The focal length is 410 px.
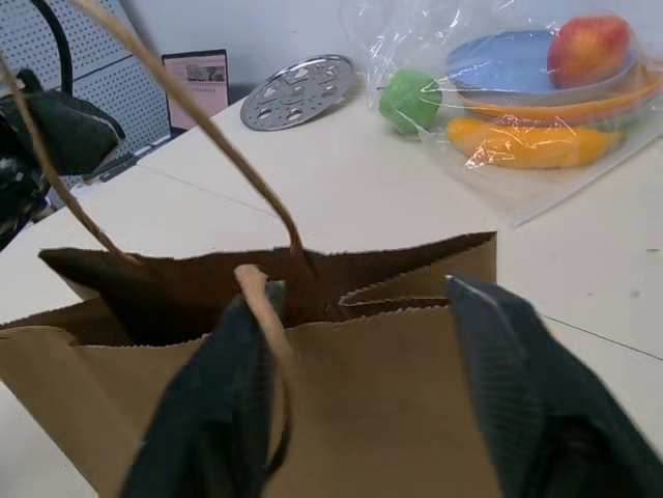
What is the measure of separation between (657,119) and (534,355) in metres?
0.47

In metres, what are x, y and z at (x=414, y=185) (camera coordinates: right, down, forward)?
(0.094, -0.066, 0.428)

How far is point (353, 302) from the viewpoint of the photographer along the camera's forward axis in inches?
4.39

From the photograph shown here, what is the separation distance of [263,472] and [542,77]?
1.519 feet

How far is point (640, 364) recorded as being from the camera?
23.2 cm

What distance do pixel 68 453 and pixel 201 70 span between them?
955mm

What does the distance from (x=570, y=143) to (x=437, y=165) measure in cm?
12.7

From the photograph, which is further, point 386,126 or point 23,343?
point 386,126

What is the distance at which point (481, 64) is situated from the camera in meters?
0.44

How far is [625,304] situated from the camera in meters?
0.27

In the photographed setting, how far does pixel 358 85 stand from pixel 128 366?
62.6 cm

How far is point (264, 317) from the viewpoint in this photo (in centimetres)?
7.8

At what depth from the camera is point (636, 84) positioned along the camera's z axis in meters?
0.40

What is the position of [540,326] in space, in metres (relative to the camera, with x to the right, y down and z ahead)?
(0.040, 0.014, 0.075)

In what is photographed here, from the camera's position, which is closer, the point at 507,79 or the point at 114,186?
the point at 507,79

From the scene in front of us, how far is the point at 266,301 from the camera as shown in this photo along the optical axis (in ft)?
0.27

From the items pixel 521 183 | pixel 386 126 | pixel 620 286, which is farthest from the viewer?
pixel 386 126

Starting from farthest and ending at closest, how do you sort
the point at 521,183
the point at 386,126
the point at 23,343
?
the point at 386,126 → the point at 521,183 → the point at 23,343

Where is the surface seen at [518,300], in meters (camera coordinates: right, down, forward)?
(0.038, 0.010, 0.080)

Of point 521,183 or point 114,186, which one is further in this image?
point 114,186

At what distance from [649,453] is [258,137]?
2.004 ft

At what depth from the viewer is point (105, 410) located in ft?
0.54

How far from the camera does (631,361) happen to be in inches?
9.25
